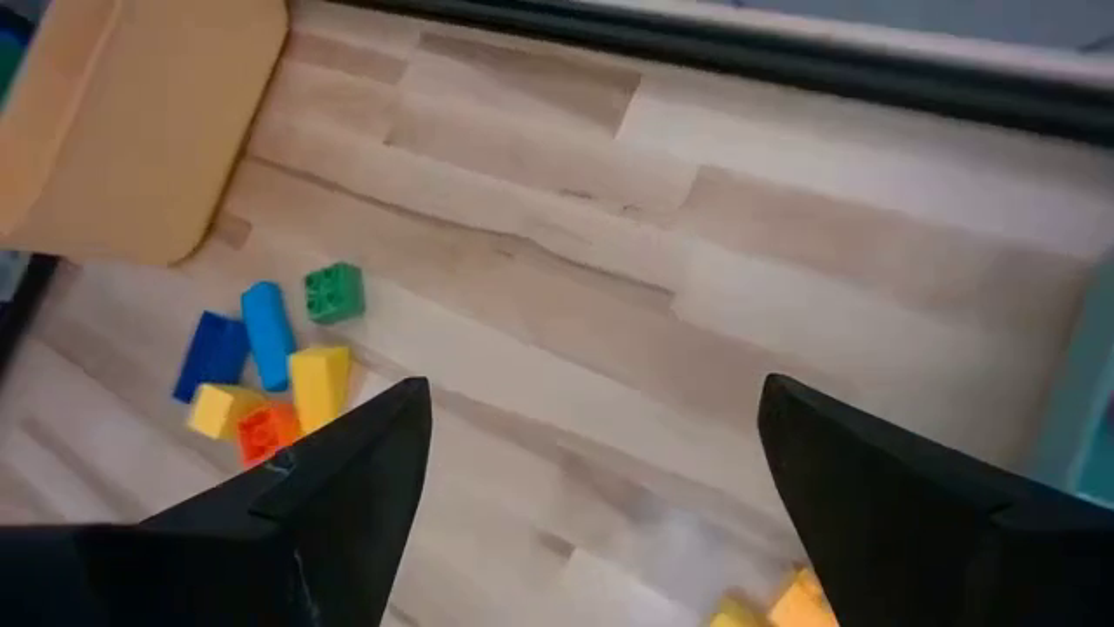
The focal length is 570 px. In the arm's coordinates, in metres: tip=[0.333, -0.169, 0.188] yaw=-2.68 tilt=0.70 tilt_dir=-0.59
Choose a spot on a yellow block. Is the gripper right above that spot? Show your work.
Yellow block: pixel (322, 363)
Where the gripper would land: (725, 429)
Offset right in the picture ≈ -0.236 m
Offset up in the picture ≈ 0.042 m
Picture right, in the arm's axes = (cos(yaw), sin(yaw)) = (cos(-2.68), sin(-2.68)) = (-0.895, -0.445)
Picture up, in the arm's axes = (-sin(yaw), cos(yaw)) = (0.445, -0.895)
Move = offset right × picture right + offset up × picture up = -0.236 × (-0.895, -0.445) + 0.042 × (0.445, -0.895) = (0.230, 0.067) m
Goal = tip + move = (0.333, -0.169) + (0.230, 0.067) = (0.563, -0.102) m
Length of the move = √(0.230² + 0.067²) = 0.240 m
Lined up (within 0.02 m)? 0.240 ≥ 0.02, so no
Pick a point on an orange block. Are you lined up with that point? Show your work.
Orange block: pixel (268, 429)
Where the gripper would land: (725, 429)
Offset right in the picture ≈ -0.276 m
Offset up in the picture ≈ 0.001 m
Picture right, in the arm's axes = (cos(yaw), sin(yaw)) = (cos(-2.68), sin(-2.68)) = (-0.895, -0.445)
Picture up, in the arm's axes = (-sin(yaw), cos(yaw)) = (0.445, -0.895)
Move = offset right × picture right + offset up × picture up = -0.276 × (-0.895, -0.445) + 0.001 × (0.445, -0.895) = (0.247, 0.122) m
Goal = tip + move = (0.333, -0.169) + (0.247, 0.122) = (0.580, -0.047) m
Length of the move = √(0.247² + 0.122²) = 0.275 m
Lined up (within 0.02 m)? 0.275 ≥ 0.02, so no
